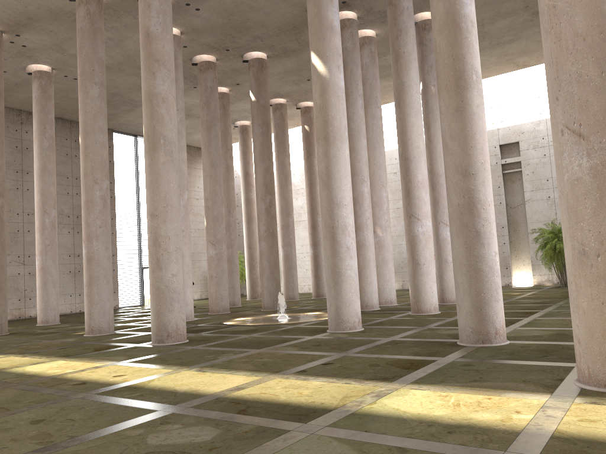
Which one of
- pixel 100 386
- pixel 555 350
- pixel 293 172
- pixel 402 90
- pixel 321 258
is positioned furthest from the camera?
pixel 293 172

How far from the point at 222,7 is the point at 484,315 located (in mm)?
13774

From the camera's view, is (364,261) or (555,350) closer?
(555,350)

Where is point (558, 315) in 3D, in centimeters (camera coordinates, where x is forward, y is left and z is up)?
(1265, -617, -215)

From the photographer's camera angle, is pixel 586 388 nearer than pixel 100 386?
Yes

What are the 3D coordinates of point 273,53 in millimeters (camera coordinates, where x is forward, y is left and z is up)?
(21686, 1210, 7177)

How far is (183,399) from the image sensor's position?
6.39 meters

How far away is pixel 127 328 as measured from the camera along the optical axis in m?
16.6

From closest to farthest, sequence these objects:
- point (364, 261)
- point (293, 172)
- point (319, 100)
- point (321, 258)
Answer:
point (319, 100)
point (364, 261)
point (321, 258)
point (293, 172)

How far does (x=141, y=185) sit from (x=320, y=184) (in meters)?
22.5

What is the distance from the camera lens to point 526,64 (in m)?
24.7

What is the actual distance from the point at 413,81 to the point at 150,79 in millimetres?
7697

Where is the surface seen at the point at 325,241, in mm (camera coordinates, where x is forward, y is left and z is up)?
(12523, -530, -346)

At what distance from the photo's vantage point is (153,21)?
12550mm

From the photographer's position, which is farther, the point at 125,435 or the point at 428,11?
the point at 428,11

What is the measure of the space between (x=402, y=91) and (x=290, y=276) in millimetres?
13293

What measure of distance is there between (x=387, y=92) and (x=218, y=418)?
2442cm

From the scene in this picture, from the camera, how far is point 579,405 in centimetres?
510

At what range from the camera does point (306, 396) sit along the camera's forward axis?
6178 mm

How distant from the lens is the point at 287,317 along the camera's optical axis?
16.7 m

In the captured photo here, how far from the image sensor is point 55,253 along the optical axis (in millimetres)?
21069

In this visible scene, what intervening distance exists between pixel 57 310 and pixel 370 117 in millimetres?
14440

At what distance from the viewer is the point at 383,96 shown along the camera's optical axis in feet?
91.9
